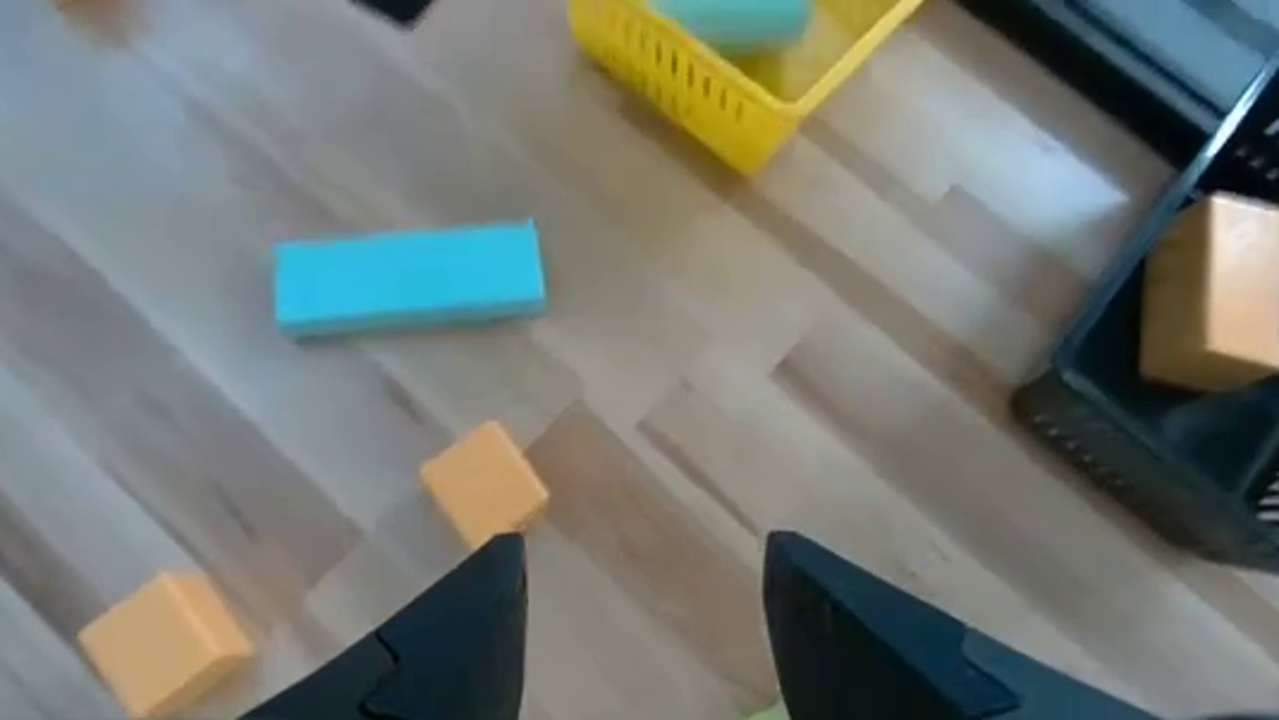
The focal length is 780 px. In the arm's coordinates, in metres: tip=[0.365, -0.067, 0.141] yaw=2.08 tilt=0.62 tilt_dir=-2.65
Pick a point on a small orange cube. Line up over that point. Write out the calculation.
Small orange cube: at (488, 481)
Spot straight below the gripper: (608, 608)
Offset right in the image: about -0.037 m
Offset up in the image: about 0.036 m
Image right, in the arm's axes = (cos(yaw), sin(yaw)) = (cos(2.08), sin(2.08)) = (-0.487, 0.873)
Image up, in the arm's axes = (-sin(yaw), cos(yaw)) = (-0.873, -0.487)
Move = offset right * image right + offset up * image up = -0.037 * (-0.487, 0.873) + 0.036 * (-0.873, -0.487) = (-0.013, -0.050) m
Target = tip + move = (0.365, -0.067) + (-0.013, -0.050) = (0.352, -0.117) m
Length of the move = sqrt((-0.013)^2 + (-0.050)^2) = 0.052 m
Lined up to begin with (within 0.02 m)? 0.052 >= 0.02, so no
